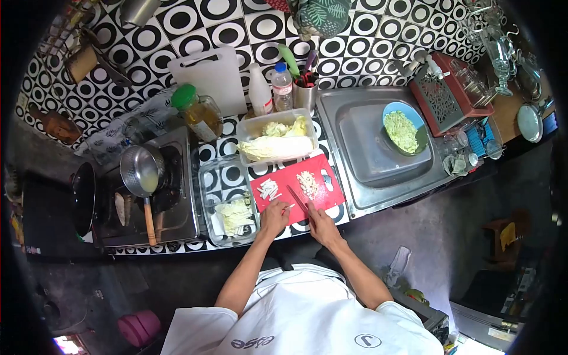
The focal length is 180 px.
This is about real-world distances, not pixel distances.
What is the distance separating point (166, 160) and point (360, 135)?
693 millimetres

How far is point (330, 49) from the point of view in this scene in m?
0.46

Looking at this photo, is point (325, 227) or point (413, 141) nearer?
point (325, 227)

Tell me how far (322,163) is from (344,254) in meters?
0.32

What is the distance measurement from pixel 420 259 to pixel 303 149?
1620 millimetres

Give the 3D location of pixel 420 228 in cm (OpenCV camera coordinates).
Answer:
(127.4, 46.9, 131.4)

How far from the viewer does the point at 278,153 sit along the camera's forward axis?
0.53 metres

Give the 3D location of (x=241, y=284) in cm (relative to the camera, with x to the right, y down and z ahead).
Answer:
(-10.1, 24.7, 36.2)

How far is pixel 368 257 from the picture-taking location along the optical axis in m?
1.31

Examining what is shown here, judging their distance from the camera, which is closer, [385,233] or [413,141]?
[413,141]

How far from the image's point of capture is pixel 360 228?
132.6 cm

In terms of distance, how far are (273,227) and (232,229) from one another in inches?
6.05

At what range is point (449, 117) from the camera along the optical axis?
0.50 m

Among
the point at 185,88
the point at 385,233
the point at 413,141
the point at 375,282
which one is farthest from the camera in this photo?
the point at 385,233

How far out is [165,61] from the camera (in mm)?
346

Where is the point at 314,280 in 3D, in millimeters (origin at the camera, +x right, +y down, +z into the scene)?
(72, 247, 386)

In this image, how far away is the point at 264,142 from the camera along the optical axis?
0.50m

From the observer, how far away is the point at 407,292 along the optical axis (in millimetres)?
1074

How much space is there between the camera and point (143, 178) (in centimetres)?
48.8

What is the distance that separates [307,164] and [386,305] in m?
0.49

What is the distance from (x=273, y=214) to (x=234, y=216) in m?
0.14

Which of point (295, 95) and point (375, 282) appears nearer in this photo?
point (375, 282)

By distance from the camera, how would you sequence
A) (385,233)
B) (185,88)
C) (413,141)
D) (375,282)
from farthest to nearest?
(385,233)
(413,141)
(185,88)
(375,282)
